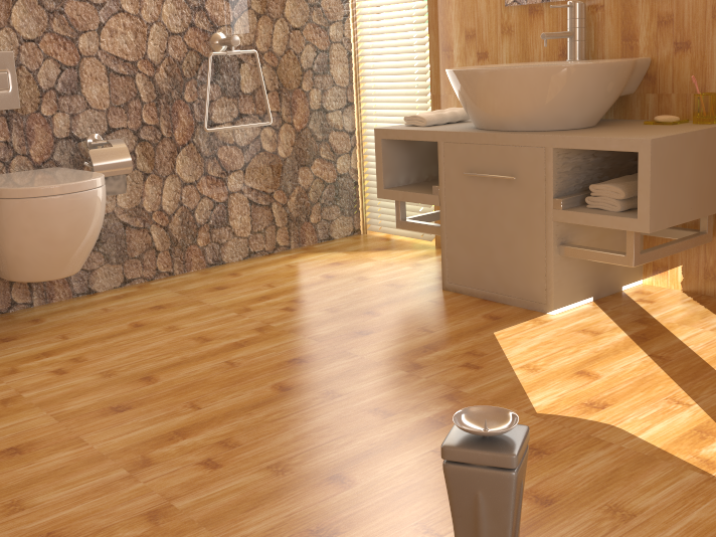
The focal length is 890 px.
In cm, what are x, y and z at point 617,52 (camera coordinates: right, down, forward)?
(88, -74, 308)

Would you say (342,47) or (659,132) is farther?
(342,47)

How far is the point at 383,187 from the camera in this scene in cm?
337

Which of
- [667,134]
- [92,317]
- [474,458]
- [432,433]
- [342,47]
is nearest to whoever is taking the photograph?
[474,458]

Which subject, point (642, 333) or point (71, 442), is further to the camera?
point (642, 333)

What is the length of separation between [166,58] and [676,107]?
1.87 m

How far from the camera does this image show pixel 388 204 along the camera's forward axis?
162 inches

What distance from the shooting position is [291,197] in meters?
3.93

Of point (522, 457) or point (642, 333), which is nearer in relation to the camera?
point (522, 457)

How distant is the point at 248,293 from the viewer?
130 inches

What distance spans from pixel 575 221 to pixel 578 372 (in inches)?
21.8

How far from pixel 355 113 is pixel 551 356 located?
1.94 m

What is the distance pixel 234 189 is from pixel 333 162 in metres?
0.55

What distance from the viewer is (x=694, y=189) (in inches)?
106

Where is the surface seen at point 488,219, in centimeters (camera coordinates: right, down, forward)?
(43, -16, 301)

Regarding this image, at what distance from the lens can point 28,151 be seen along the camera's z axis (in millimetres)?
3128

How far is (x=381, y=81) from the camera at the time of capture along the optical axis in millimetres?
3971

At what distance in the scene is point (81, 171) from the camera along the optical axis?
301 cm

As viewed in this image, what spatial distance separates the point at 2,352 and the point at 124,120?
1.05 metres

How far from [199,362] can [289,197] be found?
1474 millimetres

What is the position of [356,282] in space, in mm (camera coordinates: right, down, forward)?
(-7, 51, 3398)

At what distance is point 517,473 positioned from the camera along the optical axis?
91 centimetres

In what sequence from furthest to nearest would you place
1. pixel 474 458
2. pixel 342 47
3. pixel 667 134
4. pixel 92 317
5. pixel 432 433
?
pixel 342 47, pixel 92 317, pixel 667 134, pixel 432 433, pixel 474 458
